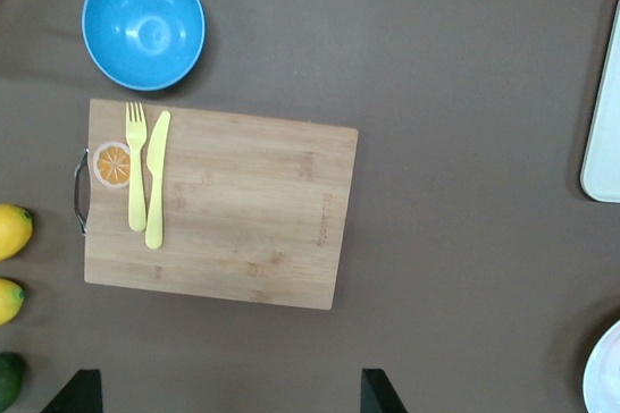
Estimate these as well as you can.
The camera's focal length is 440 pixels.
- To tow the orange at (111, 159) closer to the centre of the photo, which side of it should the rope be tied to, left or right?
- Right
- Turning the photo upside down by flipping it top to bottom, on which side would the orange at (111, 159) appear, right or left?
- Left
